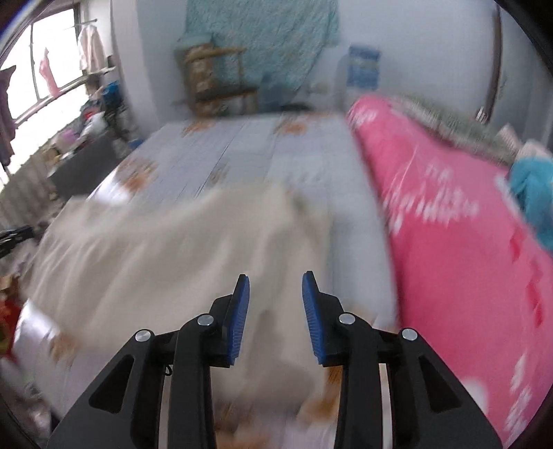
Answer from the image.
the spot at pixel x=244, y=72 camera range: 59 inches
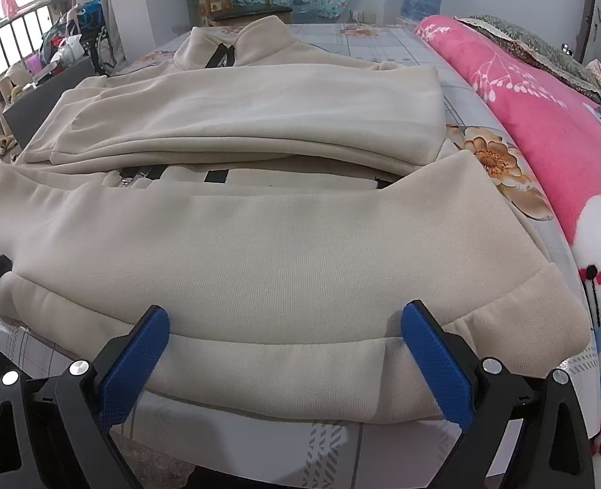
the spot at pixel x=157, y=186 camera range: 7 inches
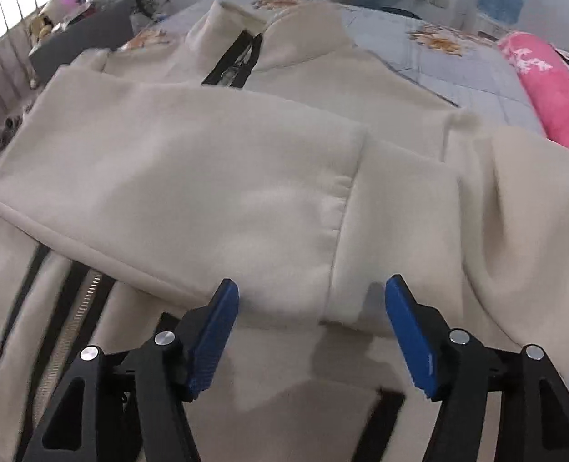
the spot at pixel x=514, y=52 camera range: 13 inches
